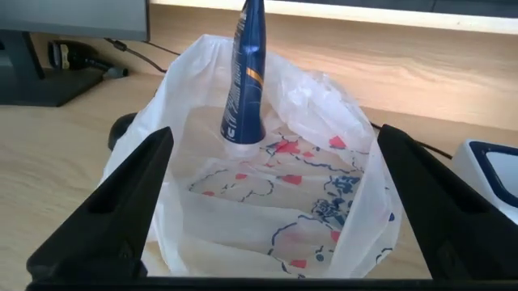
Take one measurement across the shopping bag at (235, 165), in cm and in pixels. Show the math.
Physical size ≈ 23.6 cm
Opposite edges: (149, 103), (375, 265)
Apparent size = √((375 - 149)² + (265 - 103)²) = 278 px
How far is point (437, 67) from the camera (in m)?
0.47
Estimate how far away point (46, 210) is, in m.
0.25
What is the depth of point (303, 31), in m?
0.49
